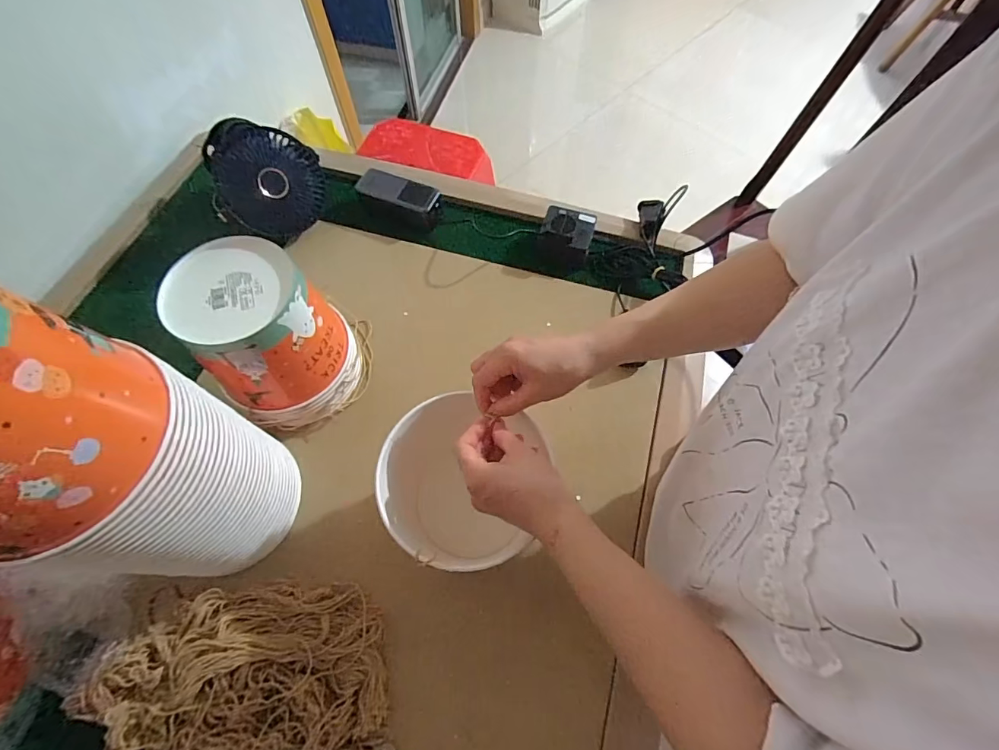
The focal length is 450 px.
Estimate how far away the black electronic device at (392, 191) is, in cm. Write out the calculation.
Edge pixels: (359, 179), (438, 204)
Physical size ≈ 13.0 cm
Size in the image = sqrt((438 - 359)^2 + (204 - 179)^2) = 83 px
Distance from the camera = focal length * physical size / size in the image = 450 * 13.0 / 83 = 70.5 cm
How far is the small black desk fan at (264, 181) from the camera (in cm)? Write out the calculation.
Edge pixels: (265, 126), (266, 239)
Physical size ≈ 17.3 cm
Size in the image = sqrt((266 - 265)^2 + (239 - 126)^2) = 113 px
Distance from the camera = focal length * physical size / size in the image = 450 * 17.3 / 113 = 68.9 cm
